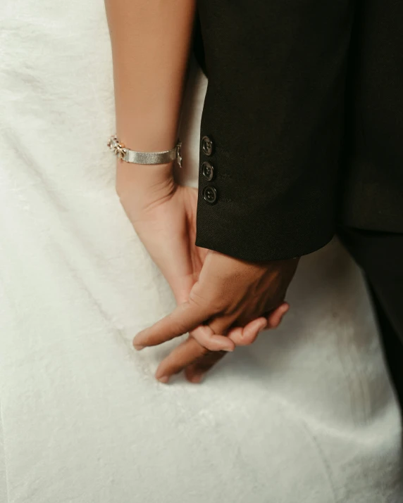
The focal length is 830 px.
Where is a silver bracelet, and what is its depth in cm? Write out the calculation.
Pixel: (145, 155)
Edge pixels: (109, 148), (181, 158)
Size in pixels = √((181 − 109)² + (158 − 148)²) = 73 px
Actual size ≈ 6.5 cm
Distance from the camera = focal length × actual size ÷ size in pixels = 830 × 6.5 ÷ 73 = 73.9 cm
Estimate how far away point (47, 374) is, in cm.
69.3
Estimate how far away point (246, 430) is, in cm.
76.0
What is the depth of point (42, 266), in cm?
71.6
